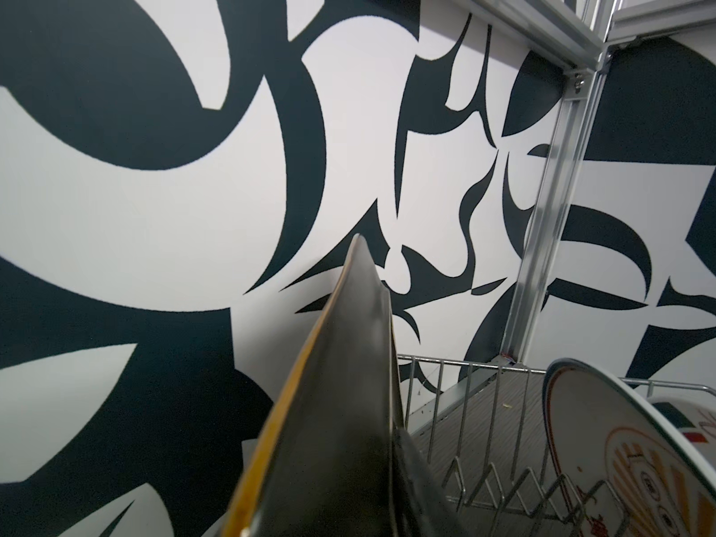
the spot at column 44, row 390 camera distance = 15 cm
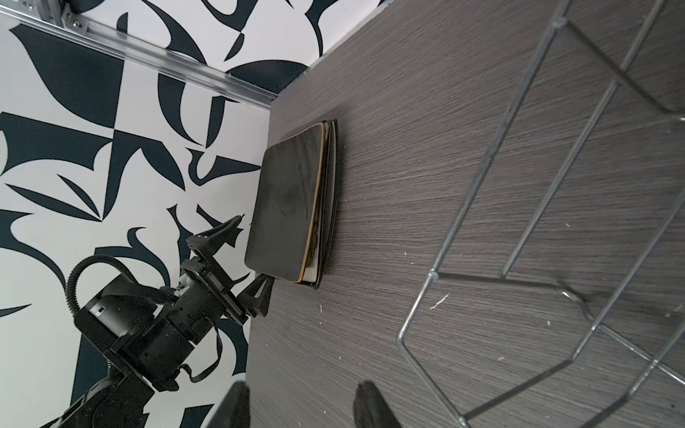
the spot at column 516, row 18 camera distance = 28 cm
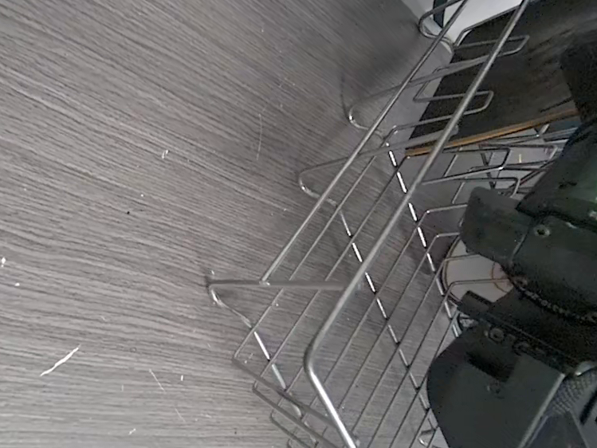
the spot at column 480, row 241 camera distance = 26 cm
